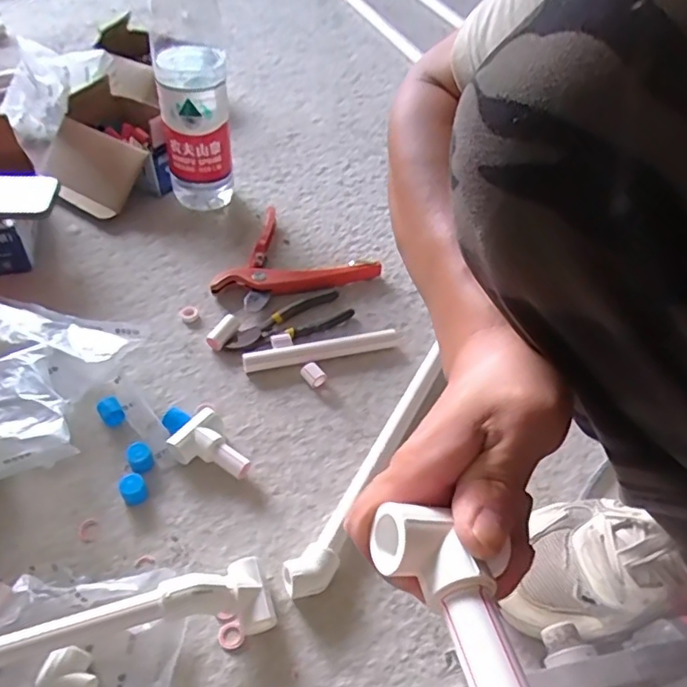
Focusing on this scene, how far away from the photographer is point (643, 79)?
182mm

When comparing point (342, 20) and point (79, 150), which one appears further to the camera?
point (342, 20)

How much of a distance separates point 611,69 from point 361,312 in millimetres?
541

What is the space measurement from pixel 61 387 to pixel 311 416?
0.834 feet

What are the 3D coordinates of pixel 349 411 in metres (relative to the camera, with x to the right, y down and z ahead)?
(0.006, 0.073, 0.619)

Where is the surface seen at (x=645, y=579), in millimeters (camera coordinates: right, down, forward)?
(225, 177, 433)

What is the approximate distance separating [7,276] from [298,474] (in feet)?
1.529

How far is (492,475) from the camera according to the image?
0.242 m

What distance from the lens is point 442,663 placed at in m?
0.448

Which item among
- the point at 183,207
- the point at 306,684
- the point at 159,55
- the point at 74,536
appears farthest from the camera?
the point at 183,207

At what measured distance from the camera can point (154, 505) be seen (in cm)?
52.9

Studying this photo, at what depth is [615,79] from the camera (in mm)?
185

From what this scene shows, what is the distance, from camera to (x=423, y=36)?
1336 mm

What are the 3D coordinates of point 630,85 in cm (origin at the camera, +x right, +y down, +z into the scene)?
(8.6, -7.7, 18.4)

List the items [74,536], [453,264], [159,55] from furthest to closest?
[159,55]
[74,536]
[453,264]

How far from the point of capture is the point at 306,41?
1287 millimetres

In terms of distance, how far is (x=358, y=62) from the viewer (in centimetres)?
121.9

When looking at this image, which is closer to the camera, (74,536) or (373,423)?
(74,536)

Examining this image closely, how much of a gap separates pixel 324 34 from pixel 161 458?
43.82 inches

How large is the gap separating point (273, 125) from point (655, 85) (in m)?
0.938

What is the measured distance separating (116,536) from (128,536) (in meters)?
0.010

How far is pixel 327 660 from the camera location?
1.465ft
